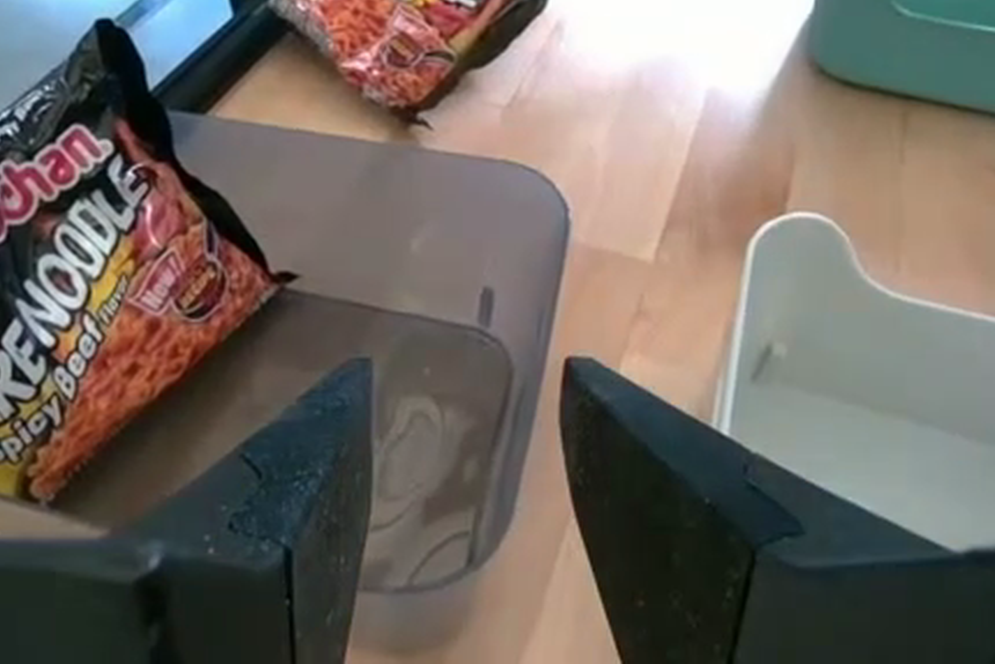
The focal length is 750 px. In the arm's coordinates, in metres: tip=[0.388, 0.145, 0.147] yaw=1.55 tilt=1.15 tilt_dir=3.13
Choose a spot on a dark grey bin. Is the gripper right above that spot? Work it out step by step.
Dark grey bin: at (413, 294)
Where the gripper would land: below the picture
Gap right in the picture ~ -0.008 m
Gap up in the picture ~ 0.138 m
Picture right, in the arm's axes = (cos(yaw), sin(yaw)) = (cos(1.55), sin(1.55)) = (0.021, 1.000)
Picture up, in the arm's axes = (-sin(yaw), cos(yaw)) = (-1.000, 0.021)
Move = gap right * picture right + gap up * picture up = -0.008 * (0.021, 1.000) + 0.138 * (-1.000, 0.021) = (-0.138, -0.005) m
Goal = tip + move = (0.388, 0.145) + (-0.138, -0.005) = (0.250, 0.140) m
Distance to move = sqrt((-0.138)**2 + (-0.005)**2) = 0.138 m
Lined up (within 0.02 m)? 0.138 >= 0.02, so no
